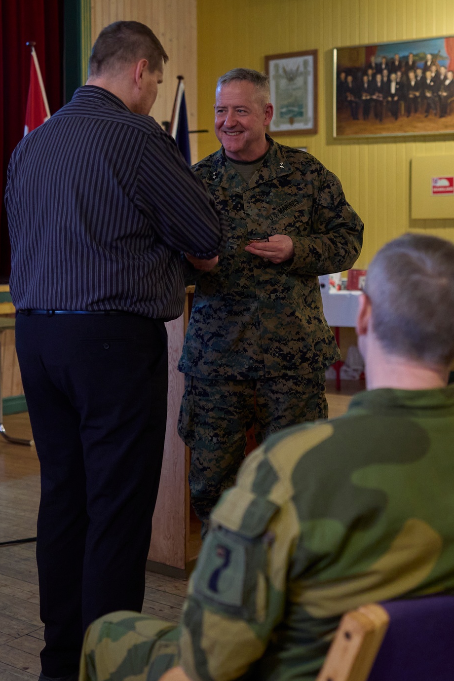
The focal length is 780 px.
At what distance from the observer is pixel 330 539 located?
92 cm

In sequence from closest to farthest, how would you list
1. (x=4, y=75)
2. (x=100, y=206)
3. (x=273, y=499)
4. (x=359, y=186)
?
(x=273, y=499) → (x=100, y=206) → (x=4, y=75) → (x=359, y=186)

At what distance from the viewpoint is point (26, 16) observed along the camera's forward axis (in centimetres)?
590

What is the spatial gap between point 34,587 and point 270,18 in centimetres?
633

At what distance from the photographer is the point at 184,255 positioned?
2047 millimetres

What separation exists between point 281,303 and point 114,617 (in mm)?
1250

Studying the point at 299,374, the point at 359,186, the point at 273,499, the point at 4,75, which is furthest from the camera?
the point at 359,186

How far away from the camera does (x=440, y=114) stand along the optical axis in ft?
22.6

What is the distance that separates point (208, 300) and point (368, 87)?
17.8ft

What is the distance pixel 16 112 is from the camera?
5.85 metres

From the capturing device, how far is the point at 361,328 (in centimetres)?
108

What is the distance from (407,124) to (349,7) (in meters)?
1.24

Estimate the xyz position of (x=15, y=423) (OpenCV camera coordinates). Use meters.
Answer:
(-1.56, 0.61, 5.75)

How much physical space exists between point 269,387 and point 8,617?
1155 mm

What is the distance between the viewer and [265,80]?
2.37 meters

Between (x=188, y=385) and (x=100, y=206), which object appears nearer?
(x=100, y=206)

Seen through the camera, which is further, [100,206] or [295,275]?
[295,275]

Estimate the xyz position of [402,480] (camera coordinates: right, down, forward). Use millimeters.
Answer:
(211, 169, 941)

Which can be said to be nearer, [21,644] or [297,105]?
[21,644]

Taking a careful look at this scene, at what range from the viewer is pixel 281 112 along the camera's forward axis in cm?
762

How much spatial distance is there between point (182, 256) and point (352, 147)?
564 cm

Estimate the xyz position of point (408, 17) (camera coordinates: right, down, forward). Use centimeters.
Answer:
(162, -288, 695)

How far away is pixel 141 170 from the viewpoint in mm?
1795
